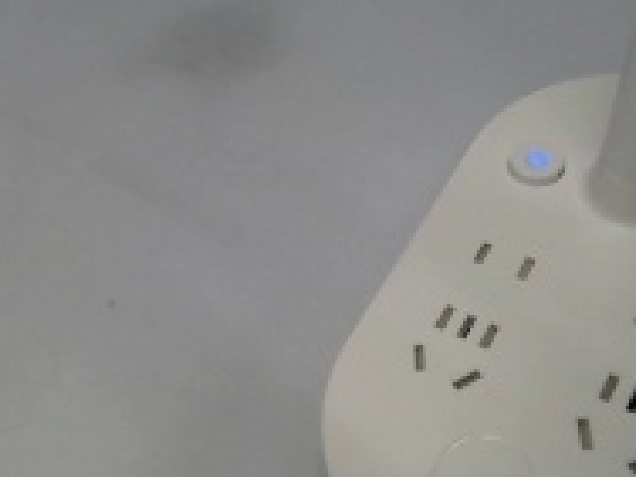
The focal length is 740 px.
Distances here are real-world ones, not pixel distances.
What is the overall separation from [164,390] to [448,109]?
0.149 meters

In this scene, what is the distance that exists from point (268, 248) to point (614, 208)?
0.363ft

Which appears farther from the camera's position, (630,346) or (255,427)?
(255,427)

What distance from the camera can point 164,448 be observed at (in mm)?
226

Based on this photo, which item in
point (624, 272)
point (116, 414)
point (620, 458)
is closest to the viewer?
point (620, 458)

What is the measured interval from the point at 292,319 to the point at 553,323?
0.272ft

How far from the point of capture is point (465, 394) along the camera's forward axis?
0.636ft

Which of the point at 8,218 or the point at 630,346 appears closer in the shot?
the point at 630,346

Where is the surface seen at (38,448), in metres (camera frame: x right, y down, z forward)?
(-0.093, 0.070, 0.231)

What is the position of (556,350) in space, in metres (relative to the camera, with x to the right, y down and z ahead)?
(0.060, 0.029, 0.198)

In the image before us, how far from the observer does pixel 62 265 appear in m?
0.273

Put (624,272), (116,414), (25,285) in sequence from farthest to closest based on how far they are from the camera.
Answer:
(25,285), (116,414), (624,272)

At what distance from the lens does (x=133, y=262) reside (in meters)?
0.269

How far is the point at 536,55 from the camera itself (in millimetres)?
299

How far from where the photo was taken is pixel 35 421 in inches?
9.30

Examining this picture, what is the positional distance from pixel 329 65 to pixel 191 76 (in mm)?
61

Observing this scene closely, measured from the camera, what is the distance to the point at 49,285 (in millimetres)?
268

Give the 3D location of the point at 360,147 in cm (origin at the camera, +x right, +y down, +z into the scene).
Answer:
(1.5, -3.4, 28.6)

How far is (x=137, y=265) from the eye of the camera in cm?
26.8

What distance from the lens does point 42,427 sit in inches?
9.25

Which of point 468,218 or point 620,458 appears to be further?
point 468,218

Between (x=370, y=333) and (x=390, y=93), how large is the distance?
0.125 m

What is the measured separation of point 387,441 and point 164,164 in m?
0.156
